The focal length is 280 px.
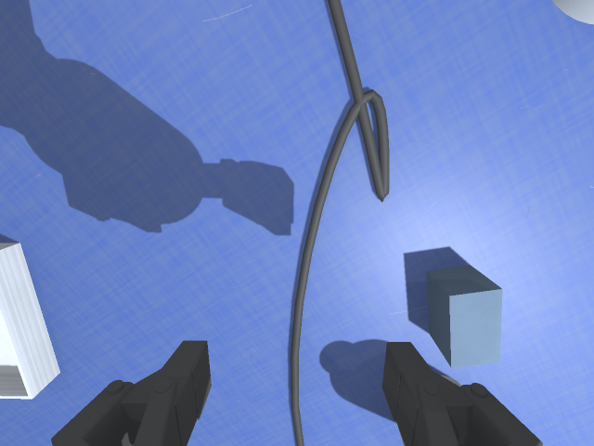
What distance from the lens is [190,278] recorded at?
8.07 inches

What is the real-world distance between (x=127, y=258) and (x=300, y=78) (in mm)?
172

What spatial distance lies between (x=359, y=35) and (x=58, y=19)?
0.17 m

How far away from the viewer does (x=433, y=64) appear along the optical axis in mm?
162

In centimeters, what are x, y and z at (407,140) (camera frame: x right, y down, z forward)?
(6.9, -5.1, 17.4)

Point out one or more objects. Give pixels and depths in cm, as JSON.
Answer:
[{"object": "block", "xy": [465, 315], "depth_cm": 17.0}]

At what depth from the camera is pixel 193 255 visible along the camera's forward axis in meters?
0.20

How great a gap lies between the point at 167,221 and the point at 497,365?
273mm

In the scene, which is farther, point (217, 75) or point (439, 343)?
point (439, 343)

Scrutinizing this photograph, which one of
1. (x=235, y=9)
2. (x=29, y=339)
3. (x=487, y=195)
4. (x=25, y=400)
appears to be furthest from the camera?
(x=25, y=400)

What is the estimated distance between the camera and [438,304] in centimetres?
18.5

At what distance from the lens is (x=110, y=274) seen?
20.6 centimetres

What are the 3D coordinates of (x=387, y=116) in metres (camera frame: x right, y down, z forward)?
(0.055, -0.065, 0.170)

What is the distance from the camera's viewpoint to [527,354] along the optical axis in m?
0.22

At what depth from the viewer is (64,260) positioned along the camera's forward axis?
0.669ft

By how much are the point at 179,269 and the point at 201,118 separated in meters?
0.11

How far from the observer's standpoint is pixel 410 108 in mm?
169
